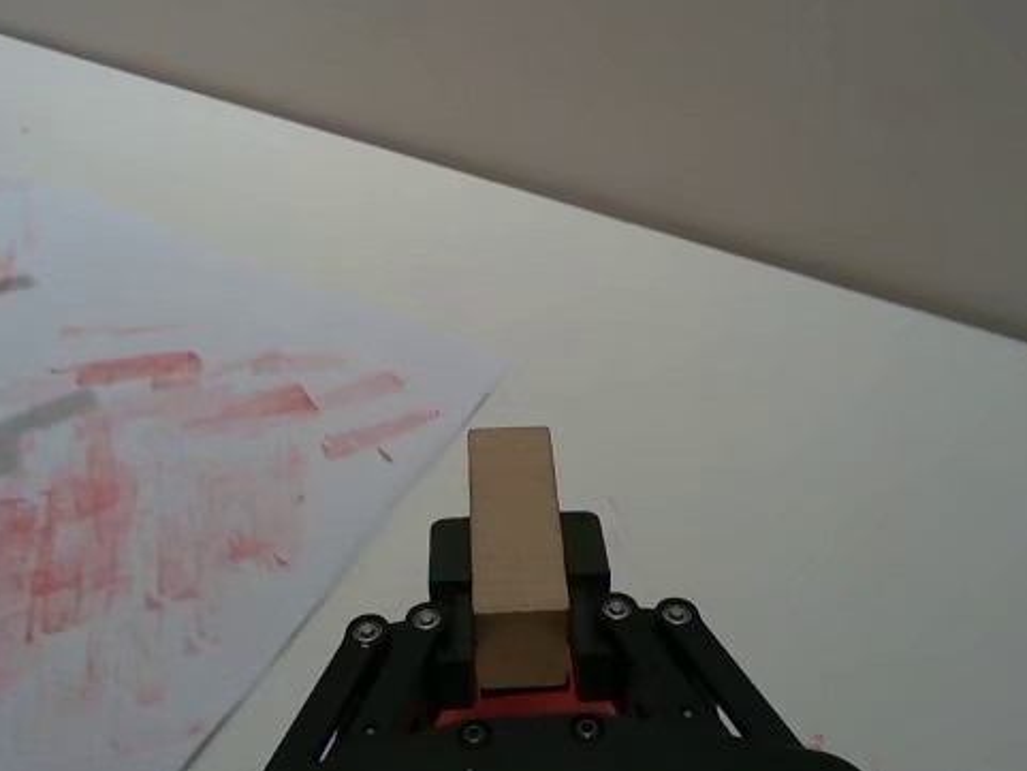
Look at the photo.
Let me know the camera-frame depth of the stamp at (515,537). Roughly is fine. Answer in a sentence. The distance from the camera to the stamp at (515,537) is 16 centimetres.
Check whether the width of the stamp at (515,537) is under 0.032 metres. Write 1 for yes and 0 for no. 1
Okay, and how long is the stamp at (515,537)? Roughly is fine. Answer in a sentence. In the real world, the longest dimension of the stamp at (515,537) is about 5 centimetres.
